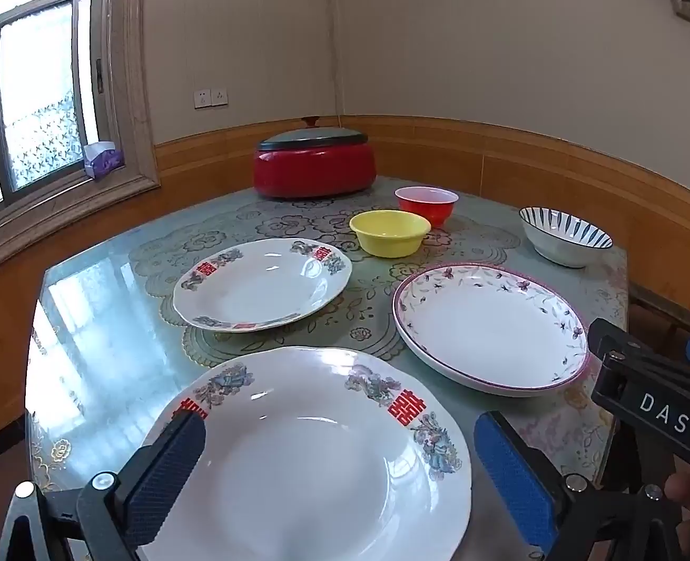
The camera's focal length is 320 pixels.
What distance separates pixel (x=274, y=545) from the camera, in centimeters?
13.4 centimeters
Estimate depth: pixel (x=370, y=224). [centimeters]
51.0 centimeters
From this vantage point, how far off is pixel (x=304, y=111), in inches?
64.7 inches
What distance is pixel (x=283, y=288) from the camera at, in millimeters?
382 millimeters
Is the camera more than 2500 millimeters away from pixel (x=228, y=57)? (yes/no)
no
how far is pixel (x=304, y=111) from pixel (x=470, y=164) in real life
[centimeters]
94.0 centimeters
